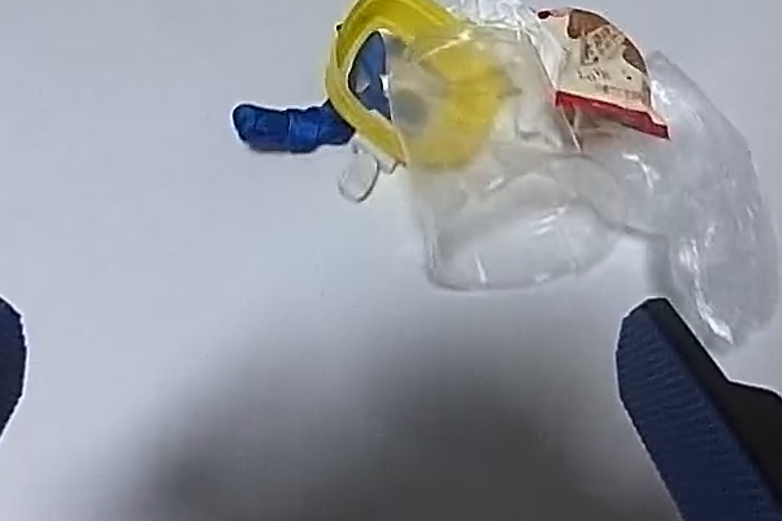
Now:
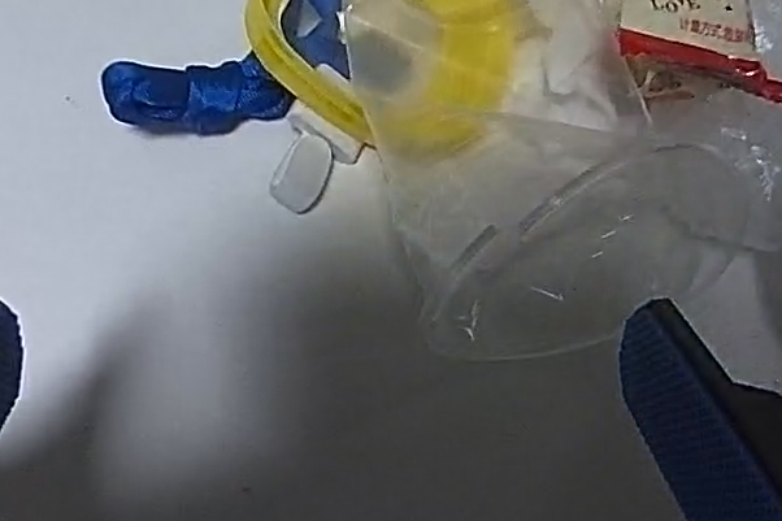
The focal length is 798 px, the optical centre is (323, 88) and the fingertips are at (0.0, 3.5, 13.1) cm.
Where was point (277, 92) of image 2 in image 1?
[344, 126]
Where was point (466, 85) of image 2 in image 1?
[465, 124]
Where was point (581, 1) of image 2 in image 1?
[539, 73]
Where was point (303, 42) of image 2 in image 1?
[361, 94]
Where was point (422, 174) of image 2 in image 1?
[436, 179]
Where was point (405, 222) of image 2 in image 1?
[424, 209]
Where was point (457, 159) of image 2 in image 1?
[458, 169]
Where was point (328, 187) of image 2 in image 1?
[374, 187]
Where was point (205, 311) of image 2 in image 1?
[287, 286]
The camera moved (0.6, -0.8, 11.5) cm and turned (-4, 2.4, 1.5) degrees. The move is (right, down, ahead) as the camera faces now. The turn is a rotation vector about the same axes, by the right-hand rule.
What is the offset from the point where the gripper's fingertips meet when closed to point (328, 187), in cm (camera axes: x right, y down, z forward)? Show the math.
Same point in image 1: (374, 187)
Lens distortion: small
Without the rotation = (374, 187) rotated by (4, -2.4, -1.5) degrees = (342, 130)
Shift in y = 130 − 187 = -57 px
Pixels from centre = 130 − 88 = 42 px
Depth = (focal length × move down − pixels from centre × move ahead) / shift = (798 × (-0.8) − 42 × 11.5) / (-57) = (-638.4 − 483) / (-57) = -1121.4 / (-57) = 19.7 cm
Right of the camera = (x − centre x) × depth / focal length = (328 − 323) × 19.7 / 798 = 0.1 cm
Down from the camera = (y − centre y) × depth / focal length = (187 − 88) × 19.7 / 798 = 2.4 cm
Offset = (right, down, depth) − fingertips = (0.1, 2.4, 19.7) − (0.0, 3.5, 13.1) = (0.1, -1.1, 6.6) cm
Would the fingertips close on that exact spot? no
